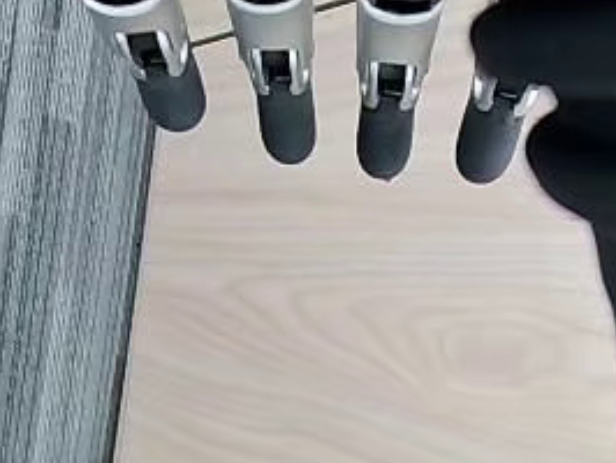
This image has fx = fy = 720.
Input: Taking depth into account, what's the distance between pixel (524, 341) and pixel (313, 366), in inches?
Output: around 6.7 inches
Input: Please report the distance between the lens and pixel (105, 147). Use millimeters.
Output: around 748 millimeters
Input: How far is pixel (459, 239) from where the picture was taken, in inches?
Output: around 17.0 inches
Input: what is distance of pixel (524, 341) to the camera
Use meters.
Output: around 0.388 meters
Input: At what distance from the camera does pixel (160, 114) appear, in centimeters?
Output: around 18.5 centimeters
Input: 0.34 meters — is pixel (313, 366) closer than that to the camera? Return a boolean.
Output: false
